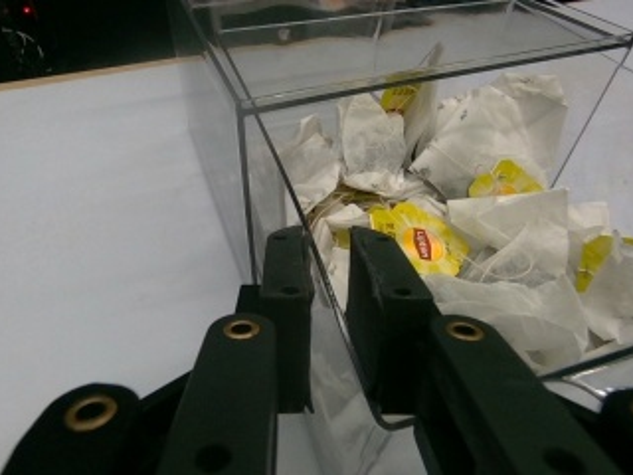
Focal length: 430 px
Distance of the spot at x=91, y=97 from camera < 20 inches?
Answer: Yes.
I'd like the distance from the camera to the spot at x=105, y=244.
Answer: About 9.3 inches from the camera.
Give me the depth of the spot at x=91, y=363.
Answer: 7.3 inches or so.
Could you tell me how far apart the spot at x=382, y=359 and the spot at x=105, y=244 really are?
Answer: Looks like 8.1 inches.
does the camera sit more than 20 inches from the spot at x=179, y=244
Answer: No.
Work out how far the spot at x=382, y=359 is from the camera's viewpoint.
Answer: Estimated at 3.1 inches.
